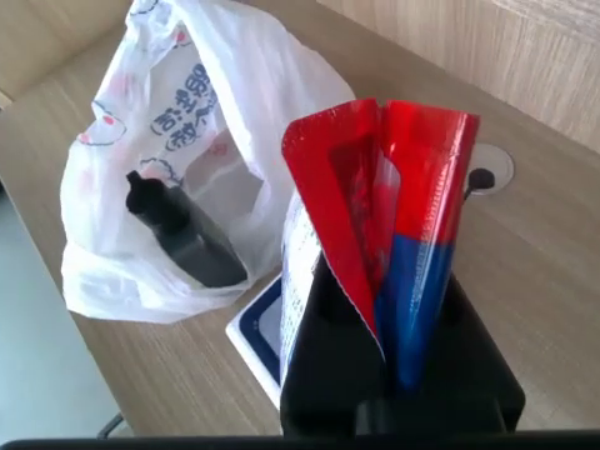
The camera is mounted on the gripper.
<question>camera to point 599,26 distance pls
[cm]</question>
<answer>Around 27.3 cm.</answer>
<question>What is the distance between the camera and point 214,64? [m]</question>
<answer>Around 0.352 m.</answer>
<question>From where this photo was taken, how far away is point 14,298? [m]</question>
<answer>Around 1.464 m.</answer>
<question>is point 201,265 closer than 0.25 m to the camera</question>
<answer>No.</answer>
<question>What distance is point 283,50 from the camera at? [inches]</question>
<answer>Around 14.6 in.</answer>
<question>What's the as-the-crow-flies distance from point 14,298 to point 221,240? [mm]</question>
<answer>Around 1448 mm.</answer>
